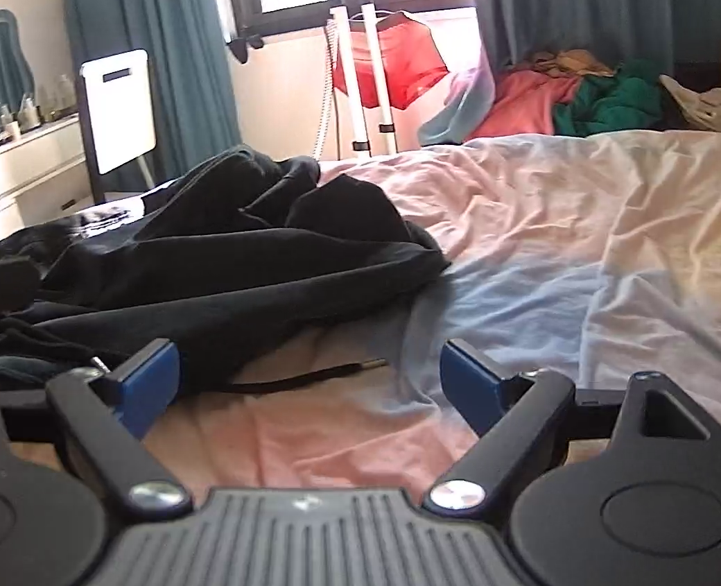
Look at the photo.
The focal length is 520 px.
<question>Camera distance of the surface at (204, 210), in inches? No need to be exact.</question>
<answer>~21 in</answer>
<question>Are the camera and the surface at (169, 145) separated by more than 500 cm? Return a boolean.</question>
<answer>False</answer>
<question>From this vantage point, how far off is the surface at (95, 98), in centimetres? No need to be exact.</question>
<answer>~135 cm</answer>
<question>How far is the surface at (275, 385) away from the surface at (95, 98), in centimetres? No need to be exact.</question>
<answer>~136 cm</answer>
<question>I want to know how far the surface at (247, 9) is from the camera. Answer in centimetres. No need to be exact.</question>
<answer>~192 cm</answer>
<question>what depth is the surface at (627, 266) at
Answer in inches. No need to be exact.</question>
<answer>~20 in</answer>
